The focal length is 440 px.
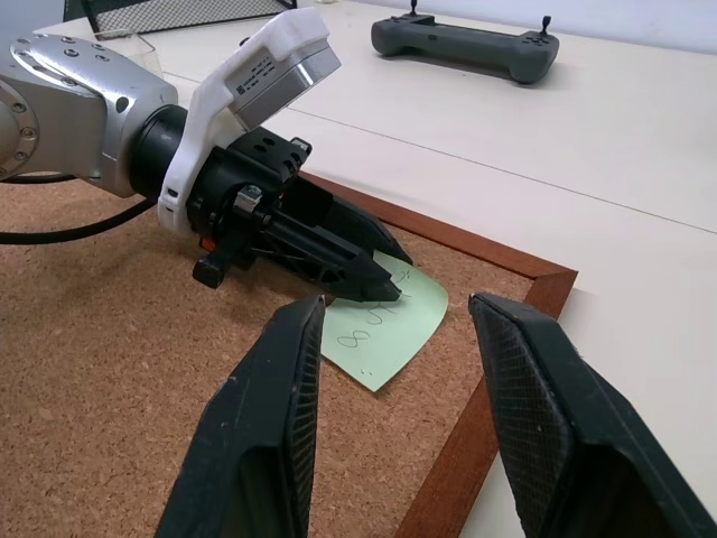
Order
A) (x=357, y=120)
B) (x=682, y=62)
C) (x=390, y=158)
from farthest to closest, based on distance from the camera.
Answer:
(x=682, y=62) → (x=357, y=120) → (x=390, y=158)

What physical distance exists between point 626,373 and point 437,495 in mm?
114

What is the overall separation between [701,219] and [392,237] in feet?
0.70

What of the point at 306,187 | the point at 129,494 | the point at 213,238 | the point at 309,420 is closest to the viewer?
the point at 309,420

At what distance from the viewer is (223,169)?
0.20 metres

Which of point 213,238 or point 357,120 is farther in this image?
point 357,120

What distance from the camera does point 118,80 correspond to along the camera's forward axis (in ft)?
0.67

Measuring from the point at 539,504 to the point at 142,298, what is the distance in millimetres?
211

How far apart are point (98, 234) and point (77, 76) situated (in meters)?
0.10

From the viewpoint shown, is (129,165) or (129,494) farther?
(129,165)

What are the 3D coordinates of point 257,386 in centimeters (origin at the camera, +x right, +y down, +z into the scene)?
(-1.4, 1.8, 6.6)

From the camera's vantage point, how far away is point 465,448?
164 millimetres

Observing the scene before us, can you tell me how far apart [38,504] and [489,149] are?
353mm

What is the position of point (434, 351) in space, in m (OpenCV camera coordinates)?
(0.037, 0.038, 0.200)

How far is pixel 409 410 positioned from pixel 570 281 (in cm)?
11.4

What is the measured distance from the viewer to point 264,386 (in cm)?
6.6

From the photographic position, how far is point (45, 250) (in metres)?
0.26

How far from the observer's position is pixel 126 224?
0.27m

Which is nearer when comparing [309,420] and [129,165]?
[309,420]

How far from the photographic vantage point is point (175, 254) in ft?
0.82

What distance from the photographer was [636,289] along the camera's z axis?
242 mm

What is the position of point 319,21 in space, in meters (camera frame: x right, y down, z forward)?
(-0.013, -0.100, 0.178)

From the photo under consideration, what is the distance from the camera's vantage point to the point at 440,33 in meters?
0.49
